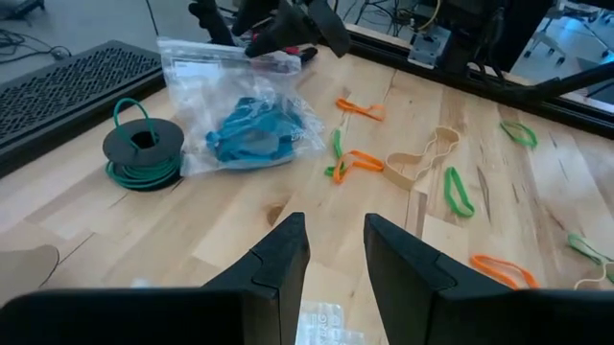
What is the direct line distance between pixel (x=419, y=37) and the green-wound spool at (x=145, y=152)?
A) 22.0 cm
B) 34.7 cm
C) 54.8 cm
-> C
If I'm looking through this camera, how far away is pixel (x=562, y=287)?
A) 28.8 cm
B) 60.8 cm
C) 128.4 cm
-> A
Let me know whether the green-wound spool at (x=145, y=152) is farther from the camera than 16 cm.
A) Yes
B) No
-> A
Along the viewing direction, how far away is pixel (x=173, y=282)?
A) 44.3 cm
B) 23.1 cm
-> B
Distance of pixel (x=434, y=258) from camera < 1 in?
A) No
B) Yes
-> A
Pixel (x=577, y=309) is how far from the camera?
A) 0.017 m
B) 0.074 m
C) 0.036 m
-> C
